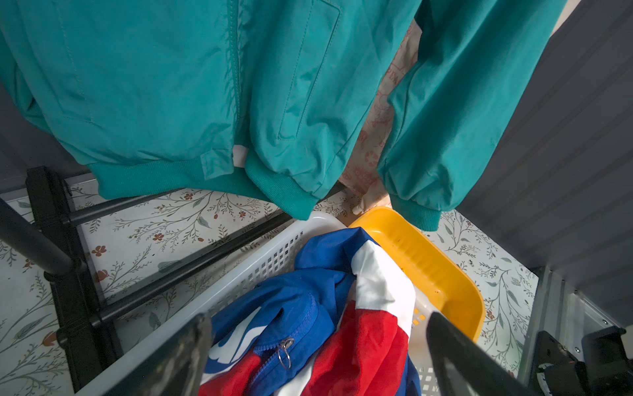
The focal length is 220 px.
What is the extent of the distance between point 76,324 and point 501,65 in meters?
0.499

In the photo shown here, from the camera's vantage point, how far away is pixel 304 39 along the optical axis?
0.185 metres

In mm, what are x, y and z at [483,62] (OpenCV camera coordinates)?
(155, -118, 206)

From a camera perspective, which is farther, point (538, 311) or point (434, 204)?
point (538, 311)

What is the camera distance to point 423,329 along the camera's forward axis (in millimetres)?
299

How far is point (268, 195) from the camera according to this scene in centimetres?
26.0

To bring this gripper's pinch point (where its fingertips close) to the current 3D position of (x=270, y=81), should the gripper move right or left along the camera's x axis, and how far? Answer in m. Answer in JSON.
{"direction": "left", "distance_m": 0.042}

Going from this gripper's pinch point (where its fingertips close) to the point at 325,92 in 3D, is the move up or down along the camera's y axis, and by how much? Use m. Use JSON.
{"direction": "up", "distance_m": 0.145}

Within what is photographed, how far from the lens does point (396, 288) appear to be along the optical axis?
0.254 meters

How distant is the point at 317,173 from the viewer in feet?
0.786

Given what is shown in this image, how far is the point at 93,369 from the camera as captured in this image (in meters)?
0.228

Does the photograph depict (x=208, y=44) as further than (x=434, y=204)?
No

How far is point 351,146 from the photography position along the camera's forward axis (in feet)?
0.781

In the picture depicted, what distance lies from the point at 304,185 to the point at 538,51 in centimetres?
24.2

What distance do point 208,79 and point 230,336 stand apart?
0.214 meters

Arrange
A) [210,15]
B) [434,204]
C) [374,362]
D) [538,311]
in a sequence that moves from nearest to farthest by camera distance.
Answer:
[210,15] < [374,362] < [434,204] < [538,311]

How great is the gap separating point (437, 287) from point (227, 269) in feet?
1.302

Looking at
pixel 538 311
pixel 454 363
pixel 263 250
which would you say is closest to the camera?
pixel 454 363

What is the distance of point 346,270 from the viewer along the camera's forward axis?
0.311 meters

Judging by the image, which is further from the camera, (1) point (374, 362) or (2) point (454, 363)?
(1) point (374, 362)

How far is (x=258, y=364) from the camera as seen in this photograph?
19.7cm

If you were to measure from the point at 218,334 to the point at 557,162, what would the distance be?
72.0cm

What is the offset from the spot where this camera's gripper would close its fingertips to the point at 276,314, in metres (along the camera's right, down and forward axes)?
(-0.036, 0.047, 0.103)

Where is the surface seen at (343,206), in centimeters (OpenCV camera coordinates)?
(6.3, 1.8, 52.1)

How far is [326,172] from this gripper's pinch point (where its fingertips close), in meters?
0.166

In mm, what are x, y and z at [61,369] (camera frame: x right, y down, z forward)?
(-285, 179, 247)

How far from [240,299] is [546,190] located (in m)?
0.702
